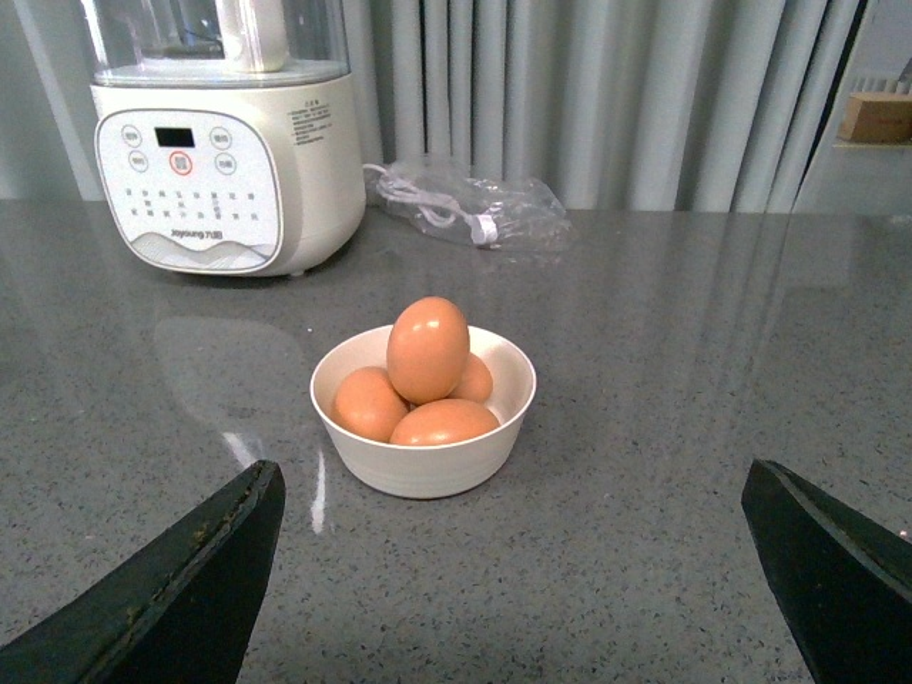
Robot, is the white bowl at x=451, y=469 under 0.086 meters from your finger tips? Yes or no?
no

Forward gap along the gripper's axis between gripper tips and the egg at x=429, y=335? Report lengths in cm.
Looks like 17.1 centimeters.

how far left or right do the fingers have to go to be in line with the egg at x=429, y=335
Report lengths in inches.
Looks like 0.9 inches left.

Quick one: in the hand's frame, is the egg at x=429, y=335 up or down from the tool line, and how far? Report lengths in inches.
You'd move 2.6 inches down.

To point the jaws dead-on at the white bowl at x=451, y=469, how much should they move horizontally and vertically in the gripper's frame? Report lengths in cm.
You'd move 1.1 centimeters left and 11.5 centimeters down.

